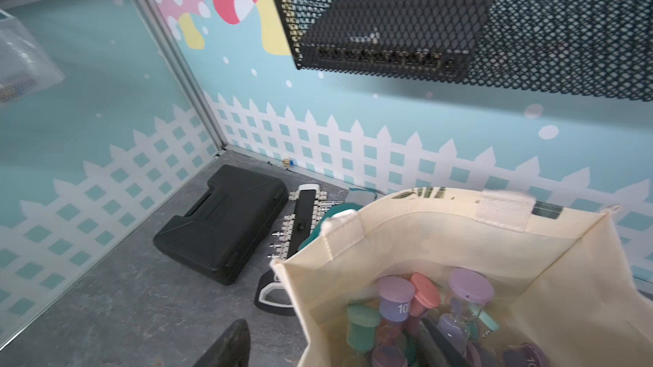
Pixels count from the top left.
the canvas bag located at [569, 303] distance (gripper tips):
25.7 centimetres
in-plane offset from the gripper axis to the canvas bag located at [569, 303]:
21.8 centimetres right, 9.2 centimetres down
